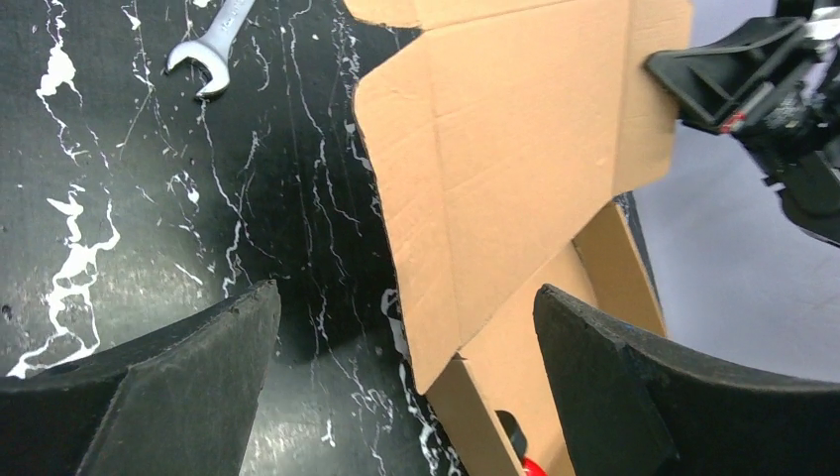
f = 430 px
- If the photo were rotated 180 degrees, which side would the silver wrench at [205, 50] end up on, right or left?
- Right
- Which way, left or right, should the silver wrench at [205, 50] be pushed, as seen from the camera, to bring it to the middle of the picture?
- Right
